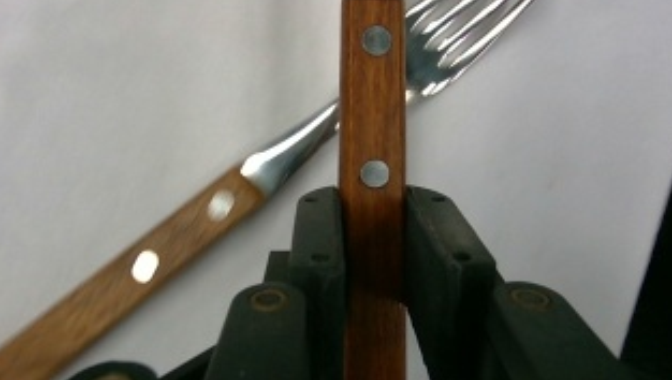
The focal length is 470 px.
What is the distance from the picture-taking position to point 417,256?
0.08m

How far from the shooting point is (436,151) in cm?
13.8

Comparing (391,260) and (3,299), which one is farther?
(3,299)

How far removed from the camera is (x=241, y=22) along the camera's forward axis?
0.452 feet

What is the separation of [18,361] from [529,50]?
0.18m

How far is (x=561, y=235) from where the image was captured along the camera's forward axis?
13.9 cm

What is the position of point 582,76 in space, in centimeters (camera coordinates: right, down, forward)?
(7.4, -3.4, 13.9)

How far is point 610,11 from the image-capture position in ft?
0.46

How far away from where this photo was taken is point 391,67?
0.09 m

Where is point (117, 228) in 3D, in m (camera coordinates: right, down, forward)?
(-0.065, 0.011, 0.137)

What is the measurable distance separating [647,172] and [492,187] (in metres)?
0.05

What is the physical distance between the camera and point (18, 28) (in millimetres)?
137

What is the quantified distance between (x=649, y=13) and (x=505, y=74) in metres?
0.05

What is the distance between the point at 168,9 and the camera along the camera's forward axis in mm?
138

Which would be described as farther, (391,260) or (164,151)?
(164,151)

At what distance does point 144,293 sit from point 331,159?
0.07 metres

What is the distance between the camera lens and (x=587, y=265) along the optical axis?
0.14m

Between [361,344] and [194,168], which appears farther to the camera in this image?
[194,168]

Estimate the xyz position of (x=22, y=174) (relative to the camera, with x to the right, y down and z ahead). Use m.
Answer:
(-0.093, -0.004, 0.136)
